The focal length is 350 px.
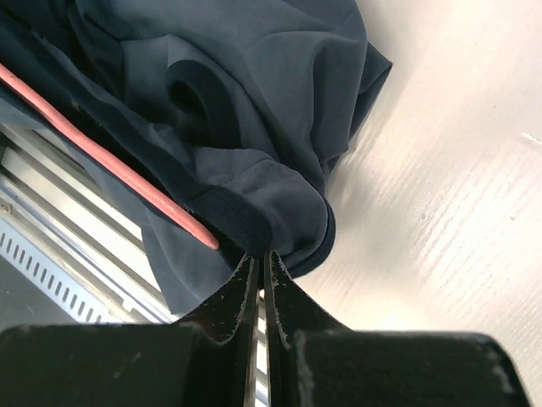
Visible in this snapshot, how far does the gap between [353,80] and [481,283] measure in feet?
0.495

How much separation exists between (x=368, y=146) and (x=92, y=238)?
25.9cm

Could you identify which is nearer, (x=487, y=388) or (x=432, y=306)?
(x=487, y=388)

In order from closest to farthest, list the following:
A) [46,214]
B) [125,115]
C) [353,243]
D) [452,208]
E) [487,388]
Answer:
[487,388]
[125,115]
[452,208]
[353,243]
[46,214]

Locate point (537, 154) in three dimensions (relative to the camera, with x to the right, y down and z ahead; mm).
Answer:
(155, -29, 202)

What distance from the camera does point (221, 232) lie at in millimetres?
145

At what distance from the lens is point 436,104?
216 mm

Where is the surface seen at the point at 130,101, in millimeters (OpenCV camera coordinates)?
(-101, -73, 250)

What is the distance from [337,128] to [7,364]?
0.641 feet

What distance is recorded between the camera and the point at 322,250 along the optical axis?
0.547 ft

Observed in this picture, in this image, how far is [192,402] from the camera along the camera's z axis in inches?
1.18

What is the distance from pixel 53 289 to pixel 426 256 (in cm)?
34.7

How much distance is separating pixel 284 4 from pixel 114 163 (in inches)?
4.74

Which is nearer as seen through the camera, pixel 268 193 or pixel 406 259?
pixel 268 193

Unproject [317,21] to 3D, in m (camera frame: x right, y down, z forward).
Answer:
(0.025, -0.098, 0.189)

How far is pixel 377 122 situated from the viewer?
0.752 ft

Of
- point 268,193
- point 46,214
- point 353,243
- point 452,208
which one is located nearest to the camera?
point 268,193

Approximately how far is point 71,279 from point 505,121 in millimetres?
380

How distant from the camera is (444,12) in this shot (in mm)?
208

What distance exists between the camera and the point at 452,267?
22.6cm

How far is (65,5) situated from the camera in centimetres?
24.9

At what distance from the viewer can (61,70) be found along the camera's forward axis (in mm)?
184

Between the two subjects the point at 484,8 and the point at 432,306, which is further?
the point at 432,306
